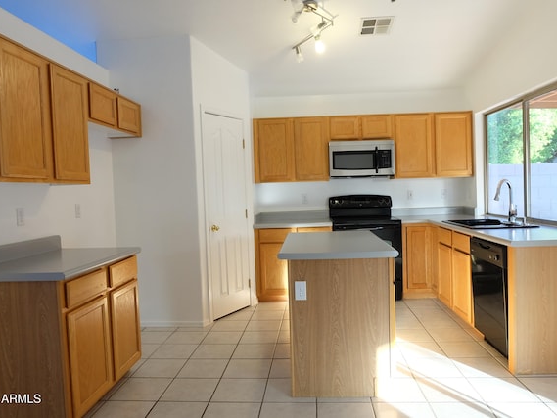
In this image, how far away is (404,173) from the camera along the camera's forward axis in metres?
4.43

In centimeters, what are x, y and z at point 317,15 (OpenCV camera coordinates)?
(33, -162, 308)

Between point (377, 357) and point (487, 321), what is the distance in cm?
116

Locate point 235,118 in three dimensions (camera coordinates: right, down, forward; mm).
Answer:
(-458, -961, 3952)

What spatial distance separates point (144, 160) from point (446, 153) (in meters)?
3.39

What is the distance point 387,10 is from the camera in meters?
3.14

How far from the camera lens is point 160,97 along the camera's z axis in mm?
3435

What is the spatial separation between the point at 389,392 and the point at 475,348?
3.45ft

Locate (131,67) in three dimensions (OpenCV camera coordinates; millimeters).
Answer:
(-1358, -1314, 3444)

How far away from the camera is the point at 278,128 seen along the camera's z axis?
4434 mm

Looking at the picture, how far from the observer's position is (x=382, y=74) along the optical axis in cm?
422

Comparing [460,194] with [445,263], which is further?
[460,194]

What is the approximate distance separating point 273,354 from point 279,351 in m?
0.07

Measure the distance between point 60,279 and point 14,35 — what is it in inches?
65.8

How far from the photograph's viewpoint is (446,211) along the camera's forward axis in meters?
4.69

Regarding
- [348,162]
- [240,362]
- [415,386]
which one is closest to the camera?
[415,386]

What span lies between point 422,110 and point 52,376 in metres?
4.56

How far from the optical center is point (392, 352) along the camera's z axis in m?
2.20

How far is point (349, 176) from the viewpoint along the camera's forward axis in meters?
4.43

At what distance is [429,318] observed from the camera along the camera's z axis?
11.5 ft

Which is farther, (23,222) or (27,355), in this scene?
(23,222)

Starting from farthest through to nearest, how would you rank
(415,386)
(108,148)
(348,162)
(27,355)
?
(348,162)
(108,148)
(415,386)
(27,355)

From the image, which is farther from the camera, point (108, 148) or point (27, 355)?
point (108, 148)
